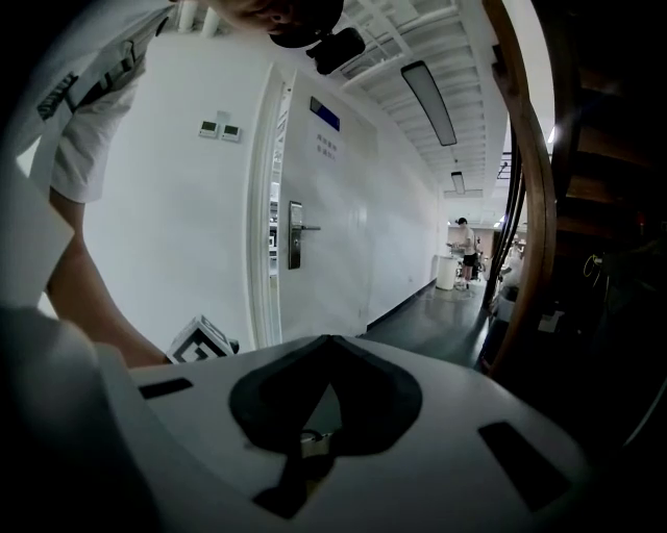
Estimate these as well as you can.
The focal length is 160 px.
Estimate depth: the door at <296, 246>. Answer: It's 78.3 cm away.
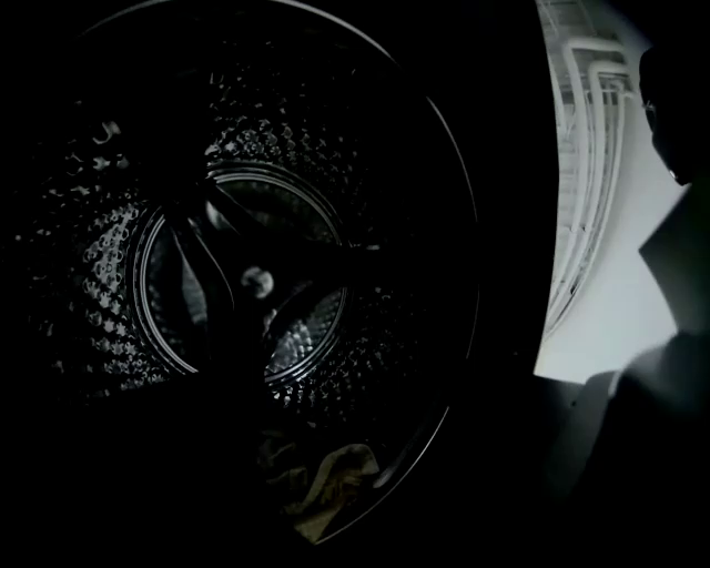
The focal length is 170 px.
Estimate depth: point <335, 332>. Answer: It's 47.8 cm away.
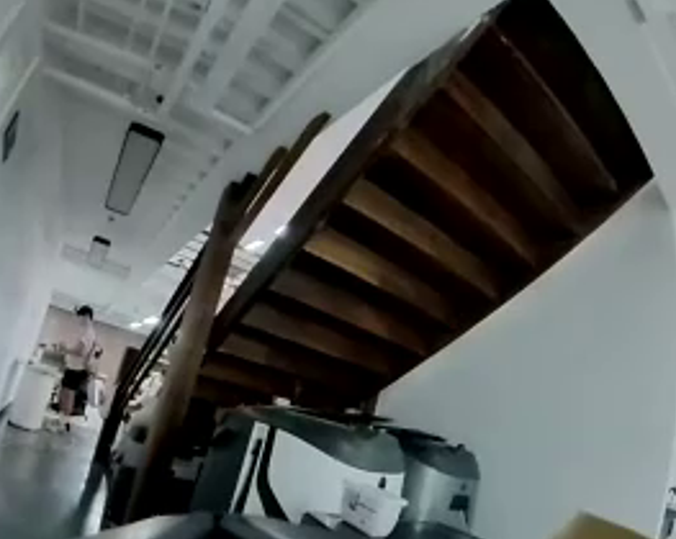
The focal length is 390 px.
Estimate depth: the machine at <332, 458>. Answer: It's 109.5 cm away.
